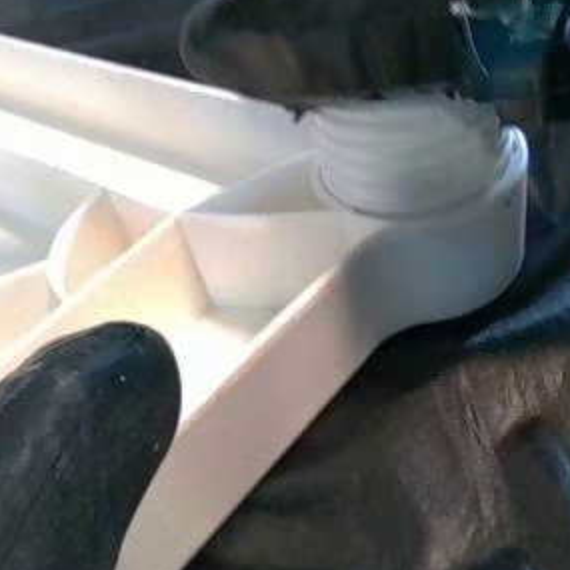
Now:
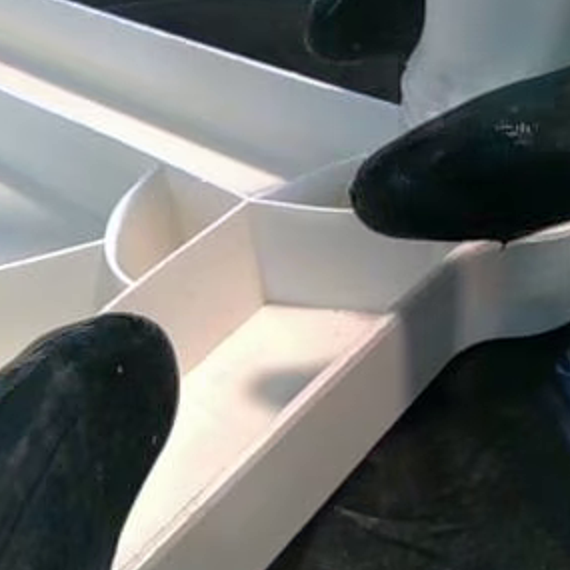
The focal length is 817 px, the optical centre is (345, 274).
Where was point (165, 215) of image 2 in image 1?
[108, 233]
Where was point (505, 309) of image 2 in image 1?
[416, 291]
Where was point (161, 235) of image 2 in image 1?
[102, 252]
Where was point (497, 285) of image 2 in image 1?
[404, 270]
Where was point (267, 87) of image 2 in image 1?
[204, 109]
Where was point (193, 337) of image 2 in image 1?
hidden
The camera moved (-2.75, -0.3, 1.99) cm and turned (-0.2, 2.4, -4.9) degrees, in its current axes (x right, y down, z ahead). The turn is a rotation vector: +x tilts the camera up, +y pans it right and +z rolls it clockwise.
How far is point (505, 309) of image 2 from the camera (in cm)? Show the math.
Match in image 1: (416, 291)
Lens distortion: small
Corrected for the turn = (416, 291) rotated by (0.2, -2.4, 4.9) degrees = (380, 293)
Shift in x = 380 - 505 = -125 px
Pixels from centre = 380 - 345 = 35 px
Depth = (focal length * move right - pixels from centre * move ahead) / shift = (817 * (-2.75) - 35 * 1.99) / (-125) = (-2246.75 - 69.65) / (-125) = -2316.4 / (-125) = 18.5 cm
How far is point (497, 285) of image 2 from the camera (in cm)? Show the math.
Match in image 1: (404, 270)
Lens distortion: small
Corrected for the turn = (404, 270) rotated by (0.2, -2.4, 4.9) degrees = (370, 271)
Shift in x = 370 - 497 = -127 px
Pixels from centre = 370 - 345 = 25 px
Depth = (focal length * move right - pixels from centre * move ahead) / shift = (817 * (-2.75) - 25 * 1.99) / (-127) = (-2246.75 - 49.75) / (-127) = -2296.5 / (-127) = 18.1 cm
